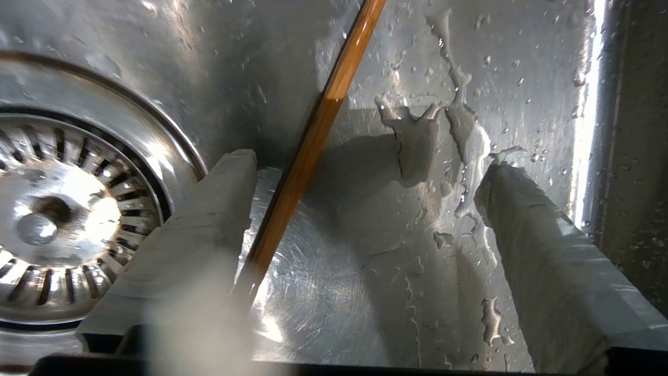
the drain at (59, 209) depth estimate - 13.2 centimetres
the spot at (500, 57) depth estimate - 15.4 centimetres
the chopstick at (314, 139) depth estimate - 14.6 centimetres
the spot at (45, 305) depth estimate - 13.7 centimetres
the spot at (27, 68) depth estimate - 11.7 centimetres
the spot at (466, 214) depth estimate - 17.2 centimetres
